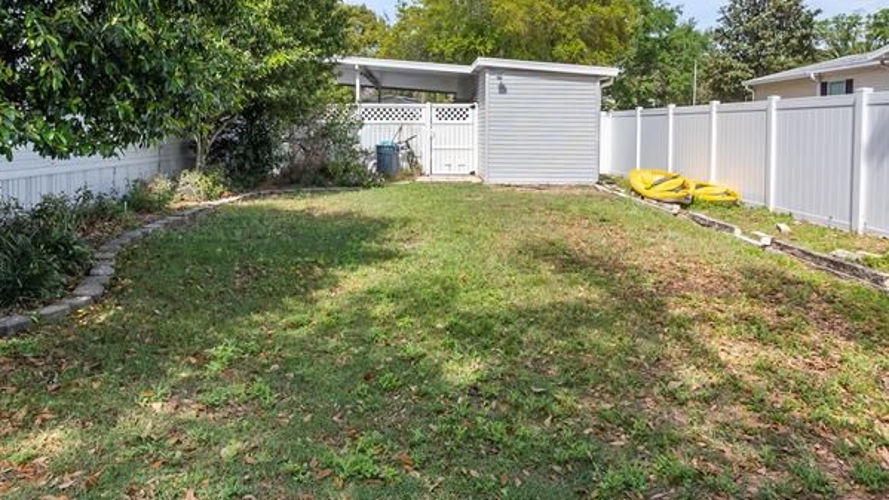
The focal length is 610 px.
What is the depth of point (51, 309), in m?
4.06
